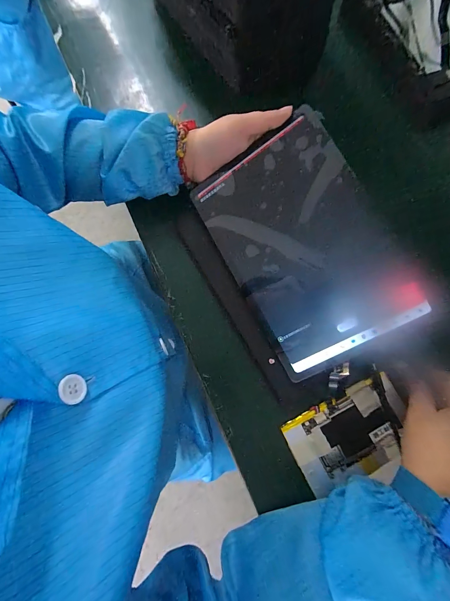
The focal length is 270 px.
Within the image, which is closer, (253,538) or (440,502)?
(440,502)

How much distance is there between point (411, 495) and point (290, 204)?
271mm

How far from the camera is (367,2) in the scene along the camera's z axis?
16.02 inches

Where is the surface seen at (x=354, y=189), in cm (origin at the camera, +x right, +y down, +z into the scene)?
(12.4, -10.6, 26.3)

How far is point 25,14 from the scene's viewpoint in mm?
621

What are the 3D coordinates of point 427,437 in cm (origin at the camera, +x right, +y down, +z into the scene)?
(17.5, 11.8, 23.7)

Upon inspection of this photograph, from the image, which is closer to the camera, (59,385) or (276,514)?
(59,385)

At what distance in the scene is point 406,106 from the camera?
1.244 feet

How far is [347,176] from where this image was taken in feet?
0.865

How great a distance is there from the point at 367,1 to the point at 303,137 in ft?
1.099

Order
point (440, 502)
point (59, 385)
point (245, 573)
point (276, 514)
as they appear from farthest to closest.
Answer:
1. point (276, 514)
2. point (245, 573)
3. point (440, 502)
4. point (59, 385)

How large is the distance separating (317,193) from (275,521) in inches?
12.38

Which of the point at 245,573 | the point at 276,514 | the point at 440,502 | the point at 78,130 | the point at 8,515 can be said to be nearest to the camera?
the point at 8,515

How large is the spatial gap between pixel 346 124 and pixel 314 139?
20.3 cm

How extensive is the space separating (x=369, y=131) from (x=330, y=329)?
1.046ft

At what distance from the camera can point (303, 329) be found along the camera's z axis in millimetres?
281

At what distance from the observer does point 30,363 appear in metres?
0.162

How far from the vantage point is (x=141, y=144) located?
28.3 centimetres

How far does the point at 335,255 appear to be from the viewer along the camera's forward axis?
0.891 feet

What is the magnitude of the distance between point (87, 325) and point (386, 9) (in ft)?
1.938

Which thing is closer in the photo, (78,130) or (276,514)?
(276,514)

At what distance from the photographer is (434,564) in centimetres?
18.9

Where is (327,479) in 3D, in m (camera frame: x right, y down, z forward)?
(0.103, 0.179, 0.274)
